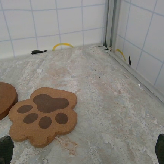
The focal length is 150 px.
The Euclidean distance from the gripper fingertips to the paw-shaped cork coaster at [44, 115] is 160 mm.
